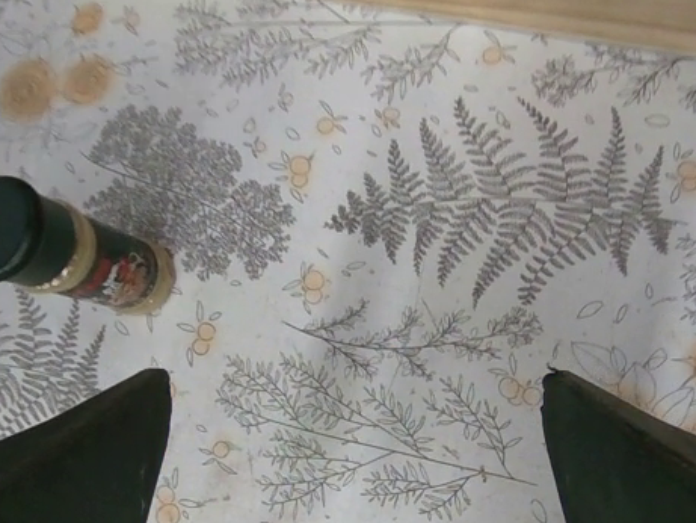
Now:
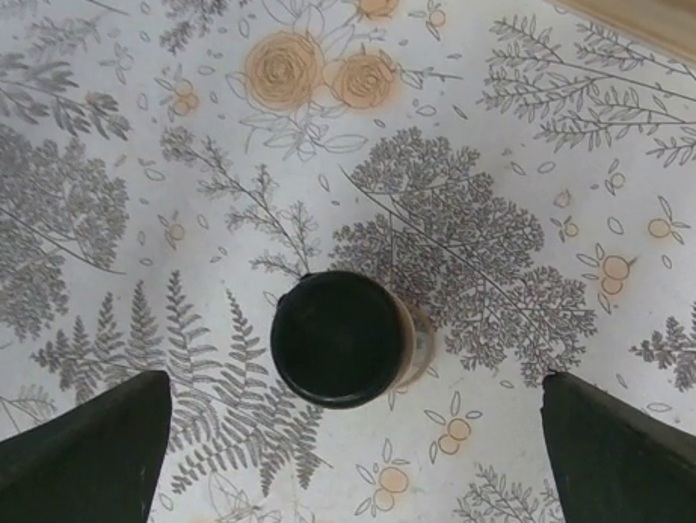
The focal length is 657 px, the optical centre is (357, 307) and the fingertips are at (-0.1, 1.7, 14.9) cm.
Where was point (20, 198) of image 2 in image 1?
out of view
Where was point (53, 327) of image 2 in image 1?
out of view
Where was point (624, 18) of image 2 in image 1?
out of view
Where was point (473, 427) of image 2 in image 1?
[216, 326]
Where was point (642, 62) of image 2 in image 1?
[287, 7]
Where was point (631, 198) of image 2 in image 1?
[300, 109]
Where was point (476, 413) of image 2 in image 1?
[217, 314]
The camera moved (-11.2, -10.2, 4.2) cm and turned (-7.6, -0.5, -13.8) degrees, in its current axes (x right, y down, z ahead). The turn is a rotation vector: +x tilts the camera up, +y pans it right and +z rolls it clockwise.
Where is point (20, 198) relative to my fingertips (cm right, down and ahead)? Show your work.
Same point in image 1: out of view, so can't triangulate
Estimated depth ≈ 33.8 cm
Right of the camera ≈ -17.5 cm
Down from the camera ≈ -5.6 cm
Offset = (right, down, depth) − fingertips = (-17.5, -5.6, 33.8) − (-0.1, 1.7, 14.9) = (-17.4, -7.3, 18.9) cm
If I closed now, would that point be between the fingertips? no
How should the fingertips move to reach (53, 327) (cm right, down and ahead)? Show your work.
Same point in image 1: out of view, so can't triangulate
Estimated depth ≈ 32.9 cm
Right of the camera = (x − centre x) × depth ÷ focal length = (53 − 357) × 32.9 ÷ 657 = -15.2 cm
Down from the camera = (y − centre y) × depth ÷ focal length = (327 − 307) × 32.9 ÷ 657 = 1.0 cm
Offset = (right, down, depth) − fingertips = (-15.2, 1.0, 32.9) − (-0.1, 1.7, 14.9) = (-15.1, -0.7, 18.0) cm
If I closed now, would that point be between the fingertips? no
